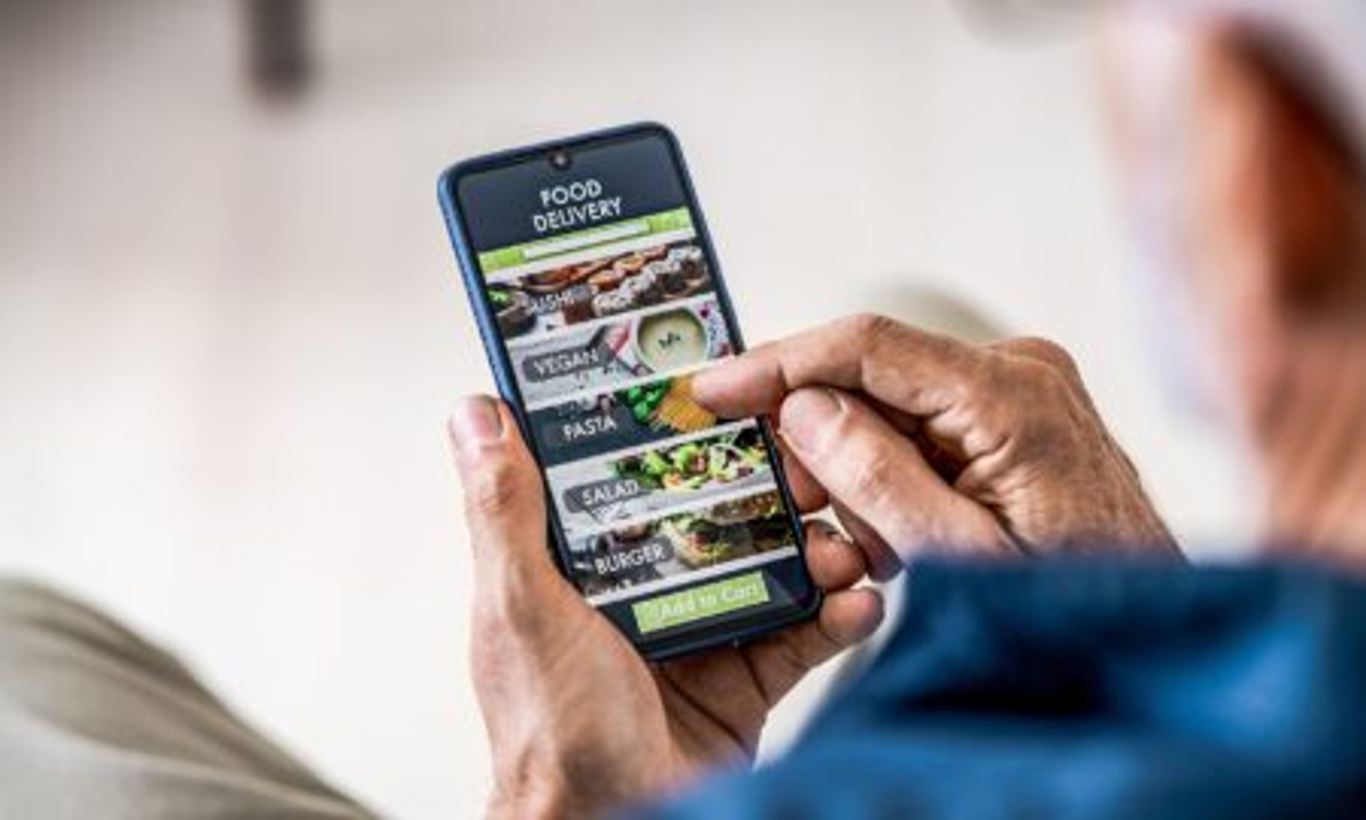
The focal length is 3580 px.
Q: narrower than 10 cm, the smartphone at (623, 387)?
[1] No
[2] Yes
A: 2
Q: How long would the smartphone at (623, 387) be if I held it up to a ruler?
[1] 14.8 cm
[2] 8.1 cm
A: 1
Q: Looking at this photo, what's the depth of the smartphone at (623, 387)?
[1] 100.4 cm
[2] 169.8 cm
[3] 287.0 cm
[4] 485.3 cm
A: 1
